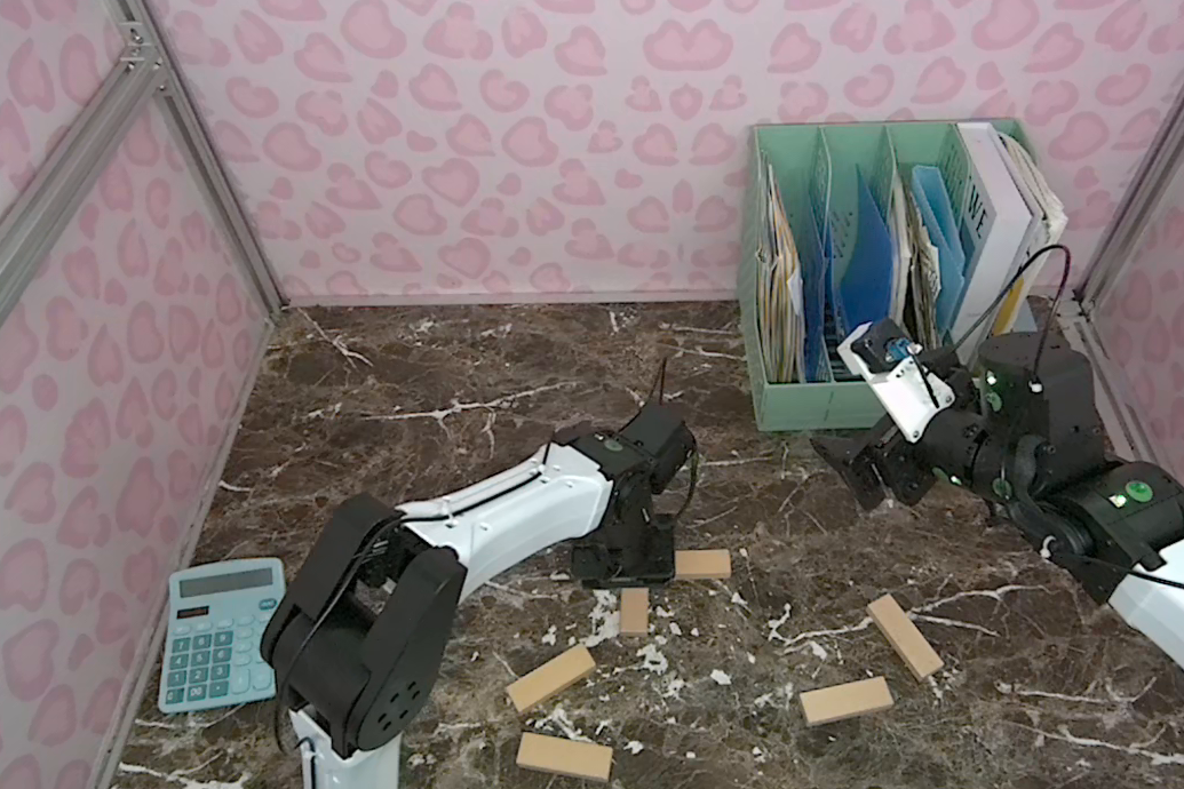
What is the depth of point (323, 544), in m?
0.519
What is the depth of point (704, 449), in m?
1.069
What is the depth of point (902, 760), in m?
0.837
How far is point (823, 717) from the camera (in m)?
0.852
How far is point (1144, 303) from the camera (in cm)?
116.8
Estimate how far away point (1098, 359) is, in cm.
119.1
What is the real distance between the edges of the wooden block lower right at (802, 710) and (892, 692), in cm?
9.5
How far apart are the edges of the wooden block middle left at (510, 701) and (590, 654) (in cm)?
9.2
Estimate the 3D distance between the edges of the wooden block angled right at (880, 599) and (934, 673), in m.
0.089
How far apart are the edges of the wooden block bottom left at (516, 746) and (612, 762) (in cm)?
9.5
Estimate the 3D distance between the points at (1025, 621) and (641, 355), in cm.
56.4
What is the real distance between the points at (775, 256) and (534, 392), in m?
0.389
